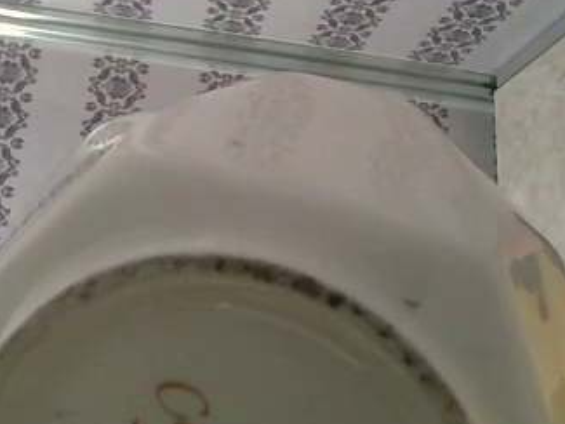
the white mug at (265, 249) observed depth: 60mm.
how much farther the spot at (362, 70) is than the spot at (254, 129): 818mm.
the spot at (98, 249) depth from viewpoint: 61mm.
depth to the spot at (13, 254): 64mm.
true distance the spot at (254, 129) to the white mug at (265, 249): 18mm.
camera depth of the spot at (21, 285): 63mm.
